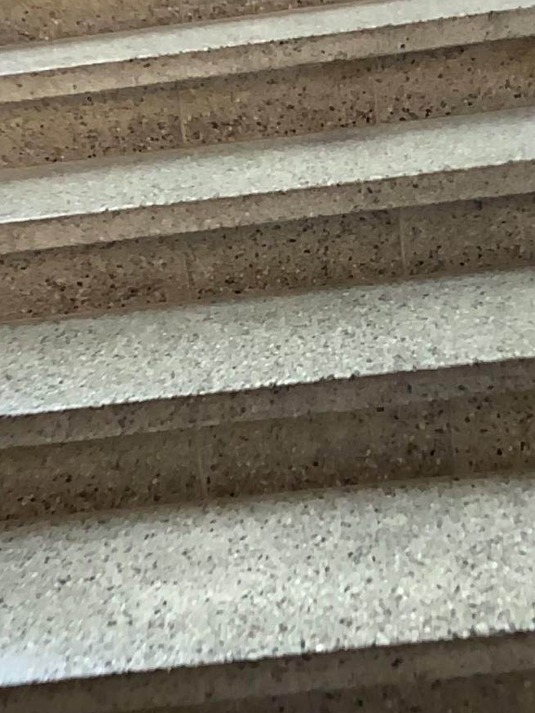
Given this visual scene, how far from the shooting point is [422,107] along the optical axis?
202cm

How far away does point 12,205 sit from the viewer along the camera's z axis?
1917 millimetres

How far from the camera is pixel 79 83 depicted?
6.62 feet

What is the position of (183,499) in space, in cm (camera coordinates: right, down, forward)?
(-10, 18, 161)

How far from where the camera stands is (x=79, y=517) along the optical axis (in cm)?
161

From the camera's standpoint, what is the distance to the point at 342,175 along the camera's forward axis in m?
1.84

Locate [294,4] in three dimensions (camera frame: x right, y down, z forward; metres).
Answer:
(0.05, -0.61, 2.23)

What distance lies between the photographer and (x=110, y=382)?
5.16 feet

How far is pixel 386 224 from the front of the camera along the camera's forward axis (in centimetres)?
180

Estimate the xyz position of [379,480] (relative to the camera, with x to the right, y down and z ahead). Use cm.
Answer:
(14, 15, 161)

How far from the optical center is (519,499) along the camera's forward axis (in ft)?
5.05

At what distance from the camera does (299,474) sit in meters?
1.60
